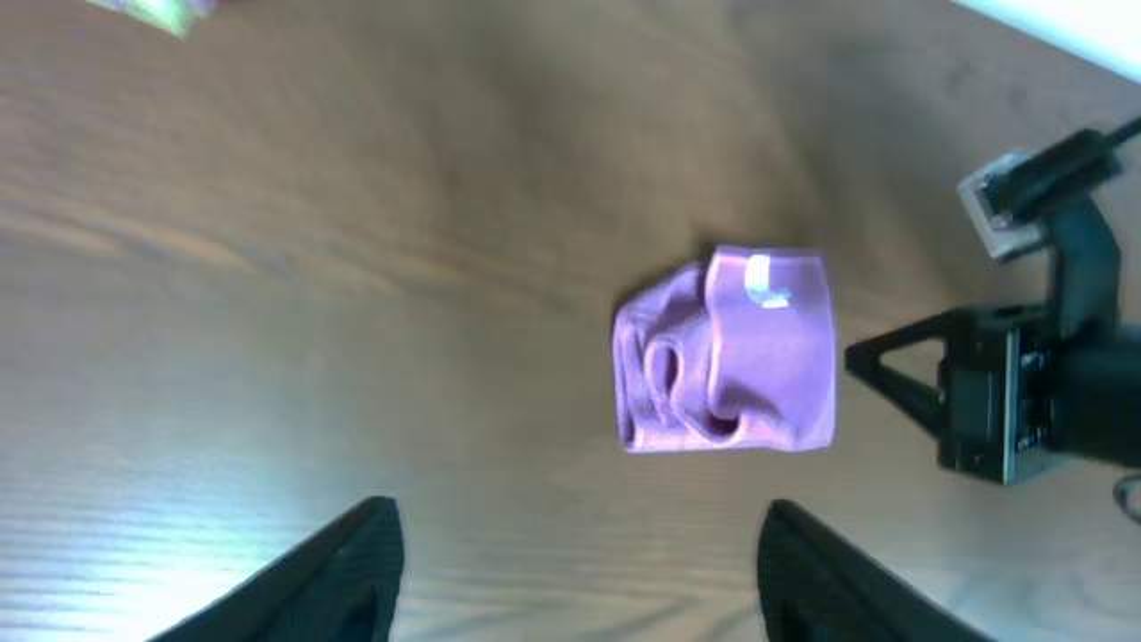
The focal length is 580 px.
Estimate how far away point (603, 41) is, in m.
0.401
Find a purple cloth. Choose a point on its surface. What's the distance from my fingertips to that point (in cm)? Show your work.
Where the fingertips would meet: pixel (570, 527), depth: about 9.5 cm
Purple cloth: pixel (722, 332), depth: about 38.6 cm
Forward = object depth - fingertip depth = 38.6 - 9.5 = 29.1 cm
Right of the fingertips: about 9.9 cm
Down from the fingertips: about -2.7 cm
Straight-line distance = sqrt(forward^2 + right^2 + down^2) = sqrt(29.1^2 + 9.9^2 + (-2.7)^2) = 30.9 cm
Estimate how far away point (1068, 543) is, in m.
0.538
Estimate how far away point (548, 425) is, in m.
0.359
